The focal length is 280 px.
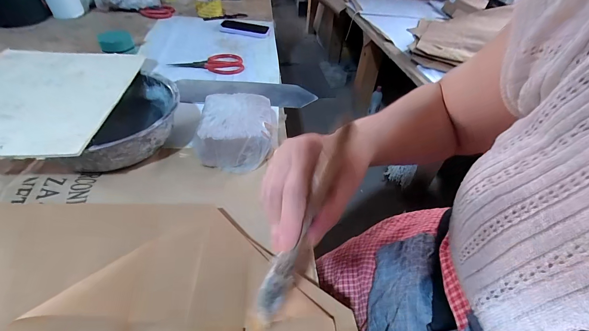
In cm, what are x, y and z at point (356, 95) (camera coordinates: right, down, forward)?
(38.0, -43.0, 168.2)

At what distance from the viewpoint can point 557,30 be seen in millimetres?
180

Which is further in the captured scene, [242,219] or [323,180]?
[242,219]

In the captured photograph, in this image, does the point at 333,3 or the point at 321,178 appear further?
the point at 333,3

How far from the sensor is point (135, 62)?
49.1 centimetres

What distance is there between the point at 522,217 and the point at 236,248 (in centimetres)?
25.5

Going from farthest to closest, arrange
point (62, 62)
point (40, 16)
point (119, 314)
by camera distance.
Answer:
point (40, 16)
point (62, 62)
point (119, 314)

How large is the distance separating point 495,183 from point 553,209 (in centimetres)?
3.6

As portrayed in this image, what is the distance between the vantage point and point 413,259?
0.977 feet

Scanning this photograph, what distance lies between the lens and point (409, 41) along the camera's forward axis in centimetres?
154.6

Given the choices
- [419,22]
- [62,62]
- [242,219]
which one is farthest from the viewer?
[419,22]

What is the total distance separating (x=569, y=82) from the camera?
16.2 cm

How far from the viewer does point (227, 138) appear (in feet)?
1.316

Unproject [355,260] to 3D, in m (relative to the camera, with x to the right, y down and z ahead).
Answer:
(0.086, 0.133, 0.388)

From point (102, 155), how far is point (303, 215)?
32.3cm

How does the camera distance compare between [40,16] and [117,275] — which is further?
[40,16]

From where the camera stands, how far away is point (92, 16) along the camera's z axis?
925 millimetres

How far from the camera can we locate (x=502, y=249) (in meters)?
0.173

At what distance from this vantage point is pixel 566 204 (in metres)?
0.153

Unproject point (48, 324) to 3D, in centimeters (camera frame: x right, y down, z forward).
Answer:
(-19.0, 12.3, 21.3)

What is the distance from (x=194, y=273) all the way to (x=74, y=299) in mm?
95

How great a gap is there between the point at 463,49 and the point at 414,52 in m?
0.174

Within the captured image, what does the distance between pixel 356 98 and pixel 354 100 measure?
0.056 ft
